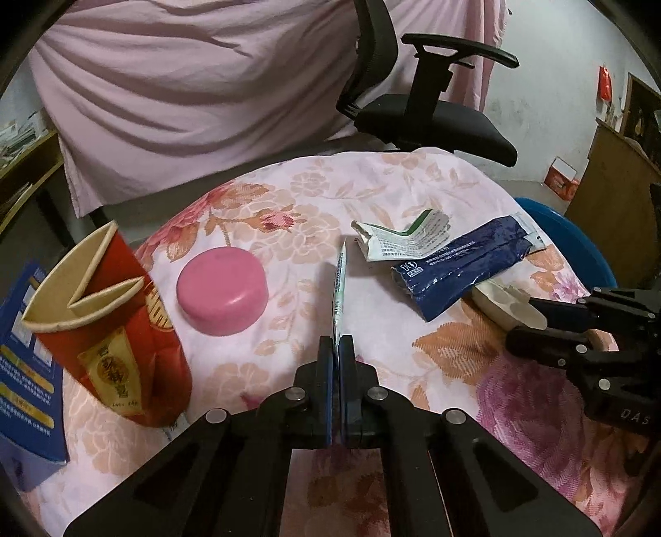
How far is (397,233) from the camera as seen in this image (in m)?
0.179

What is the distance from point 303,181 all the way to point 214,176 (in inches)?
34.26

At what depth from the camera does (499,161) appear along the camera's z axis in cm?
45.5

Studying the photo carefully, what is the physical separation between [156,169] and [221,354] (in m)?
0.929

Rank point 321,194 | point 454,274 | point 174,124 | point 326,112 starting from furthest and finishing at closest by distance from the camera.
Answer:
point 326,112
point 174,124
point 321,194
point 454,274

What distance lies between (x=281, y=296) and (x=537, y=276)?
0.192 metres

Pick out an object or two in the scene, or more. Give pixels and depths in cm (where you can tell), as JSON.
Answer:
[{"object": "pink lid", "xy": [223, 286], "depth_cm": 12.9}, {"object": "torn wrapper", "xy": [405, 244], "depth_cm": 15.7}, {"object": "red cup", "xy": [111, 326]}, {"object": "thin sachet", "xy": [339, 284], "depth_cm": 14.1}]

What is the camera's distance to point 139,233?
3.066 feet

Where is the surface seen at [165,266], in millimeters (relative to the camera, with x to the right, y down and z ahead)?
(-129, -9, 166)

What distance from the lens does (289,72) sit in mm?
642

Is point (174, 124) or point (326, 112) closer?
point (174, 124)

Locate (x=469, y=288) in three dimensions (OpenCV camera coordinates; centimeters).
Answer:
(8.3, 0.6, 13.8)

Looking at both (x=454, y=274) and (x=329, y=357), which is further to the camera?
(x=454, y=274)

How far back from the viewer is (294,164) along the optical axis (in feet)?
0.762

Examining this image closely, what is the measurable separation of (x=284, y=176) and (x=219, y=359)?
0.558 feet

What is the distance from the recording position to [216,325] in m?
0.122

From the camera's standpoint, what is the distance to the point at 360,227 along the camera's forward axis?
160mm

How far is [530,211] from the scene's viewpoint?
13.74 inches
